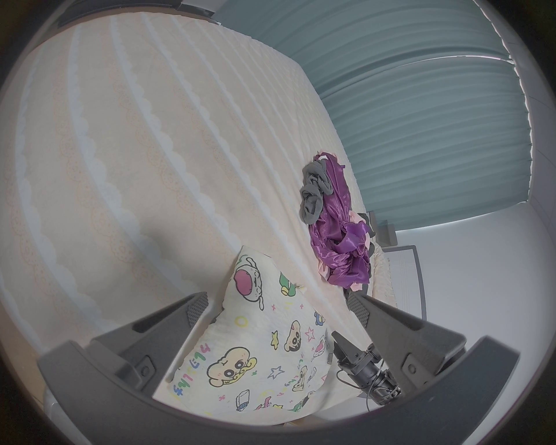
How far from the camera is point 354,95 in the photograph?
3.100 feet

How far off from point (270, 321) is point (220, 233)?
116mm

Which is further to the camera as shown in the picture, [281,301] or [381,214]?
[381,214]

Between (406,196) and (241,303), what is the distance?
6.236 ft

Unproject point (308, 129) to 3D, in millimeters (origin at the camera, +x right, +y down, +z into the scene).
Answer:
(112, -334, 476)

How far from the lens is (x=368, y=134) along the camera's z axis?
3.679 ft

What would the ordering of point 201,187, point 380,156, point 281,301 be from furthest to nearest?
point 380,156 → point 281,301 → point 201,187

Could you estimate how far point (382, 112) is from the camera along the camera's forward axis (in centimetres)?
93.7

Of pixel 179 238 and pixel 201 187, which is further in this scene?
pixel 201 187

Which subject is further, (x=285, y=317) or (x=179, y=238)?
(x=285, y=317)

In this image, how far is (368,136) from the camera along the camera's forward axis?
1.140 meters

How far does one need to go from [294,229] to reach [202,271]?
18.5 cm

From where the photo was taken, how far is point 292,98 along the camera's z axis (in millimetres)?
432

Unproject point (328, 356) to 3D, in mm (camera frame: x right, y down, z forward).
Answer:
(108, 281, 240)

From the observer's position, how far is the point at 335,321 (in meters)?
0.376

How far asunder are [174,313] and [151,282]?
75mm

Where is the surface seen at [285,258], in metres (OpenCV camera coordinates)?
(0.015, 0.061, 0.252)

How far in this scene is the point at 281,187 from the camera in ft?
0.914

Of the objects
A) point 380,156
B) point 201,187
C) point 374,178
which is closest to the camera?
point 201,187

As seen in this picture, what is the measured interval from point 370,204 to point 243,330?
1894 mm

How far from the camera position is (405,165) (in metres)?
1.125

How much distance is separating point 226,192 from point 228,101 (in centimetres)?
17.4

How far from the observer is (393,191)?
134.8 centimetres
